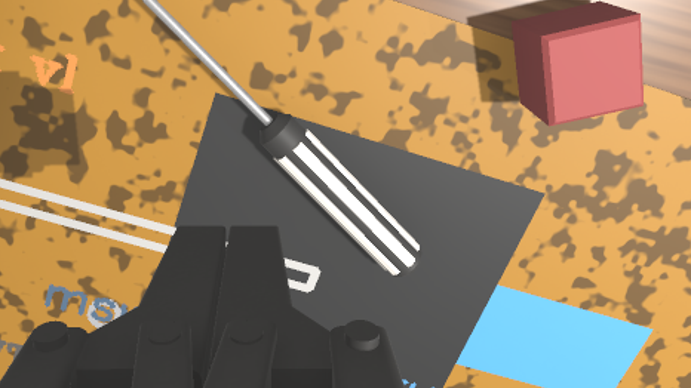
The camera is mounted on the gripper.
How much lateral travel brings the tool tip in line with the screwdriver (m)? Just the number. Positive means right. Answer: 0.020
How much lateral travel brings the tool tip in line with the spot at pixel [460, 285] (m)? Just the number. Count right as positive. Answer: 0.076
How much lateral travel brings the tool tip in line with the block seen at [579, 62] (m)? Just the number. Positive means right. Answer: 0.093
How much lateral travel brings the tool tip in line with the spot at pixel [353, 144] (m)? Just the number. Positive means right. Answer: 0.035
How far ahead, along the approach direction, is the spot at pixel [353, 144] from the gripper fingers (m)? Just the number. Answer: 0.092
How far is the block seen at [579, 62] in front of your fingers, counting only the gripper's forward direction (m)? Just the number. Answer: 0.066
